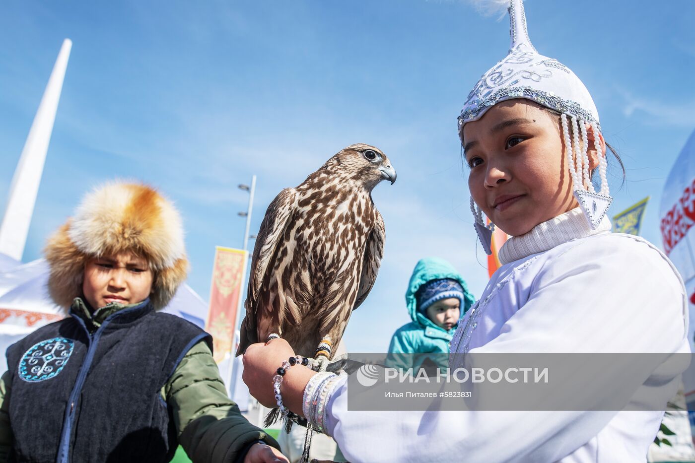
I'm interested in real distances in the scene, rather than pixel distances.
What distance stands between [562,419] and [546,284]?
0.30m

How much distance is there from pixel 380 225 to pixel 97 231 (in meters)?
1.68

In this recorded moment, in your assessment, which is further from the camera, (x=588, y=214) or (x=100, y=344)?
(x=100, y=344)

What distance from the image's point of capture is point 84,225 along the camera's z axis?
2674 millimetres

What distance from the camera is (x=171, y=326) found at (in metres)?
2.43

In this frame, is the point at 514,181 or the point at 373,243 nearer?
the point at 514,181

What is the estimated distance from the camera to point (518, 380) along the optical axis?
823 mm

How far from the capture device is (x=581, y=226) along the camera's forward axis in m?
1.21

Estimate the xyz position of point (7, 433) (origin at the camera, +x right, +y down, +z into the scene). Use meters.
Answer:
(-1.75, 1.04, 2.28)

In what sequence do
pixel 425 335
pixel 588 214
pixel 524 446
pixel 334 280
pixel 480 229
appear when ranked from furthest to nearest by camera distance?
pixel 425 335
pixel 334 280
pixel 480 229
pixel 588 214
pixel 524 446

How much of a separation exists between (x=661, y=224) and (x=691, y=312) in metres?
3.22

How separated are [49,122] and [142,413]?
16.3 meters

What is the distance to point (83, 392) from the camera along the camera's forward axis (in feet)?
7.11

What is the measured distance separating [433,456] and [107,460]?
6.10ft

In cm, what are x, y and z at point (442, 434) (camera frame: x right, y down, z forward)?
(17, 37, 81)

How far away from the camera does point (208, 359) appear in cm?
236

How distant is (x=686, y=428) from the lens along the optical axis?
13711 mm

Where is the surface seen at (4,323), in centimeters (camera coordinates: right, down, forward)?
(-455, 122, 588)

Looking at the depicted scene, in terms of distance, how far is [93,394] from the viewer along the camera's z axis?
84.8 inches

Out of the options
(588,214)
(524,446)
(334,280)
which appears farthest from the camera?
(334,280)

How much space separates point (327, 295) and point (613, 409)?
4.29 ft

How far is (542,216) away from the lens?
1268 millimetres

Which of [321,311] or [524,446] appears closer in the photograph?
[524,446]
